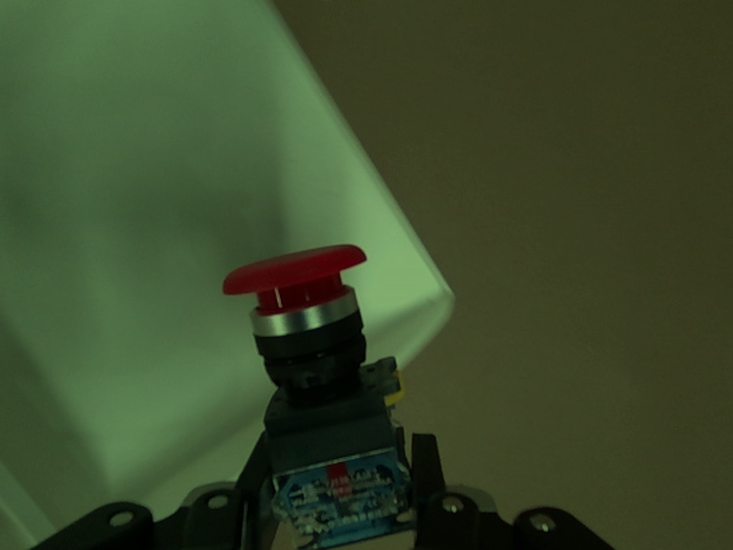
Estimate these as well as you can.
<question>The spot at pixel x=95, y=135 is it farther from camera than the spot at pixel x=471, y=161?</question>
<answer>No.</answer>
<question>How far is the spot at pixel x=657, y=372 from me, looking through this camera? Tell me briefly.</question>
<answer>Somewhere near 17.7 inches.</answer>
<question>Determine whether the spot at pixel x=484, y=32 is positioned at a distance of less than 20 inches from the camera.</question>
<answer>Yes.</answer>
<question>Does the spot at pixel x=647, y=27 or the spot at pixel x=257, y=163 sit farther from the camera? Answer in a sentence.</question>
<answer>I'd go with the spot at pixel x=647, y=27.</answer>
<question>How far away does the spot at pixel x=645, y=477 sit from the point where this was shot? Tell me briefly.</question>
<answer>Close to 18.1 inches.</answer>
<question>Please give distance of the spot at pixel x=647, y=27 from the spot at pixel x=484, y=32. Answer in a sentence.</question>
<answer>It comes to 5.5 inches.</answer>
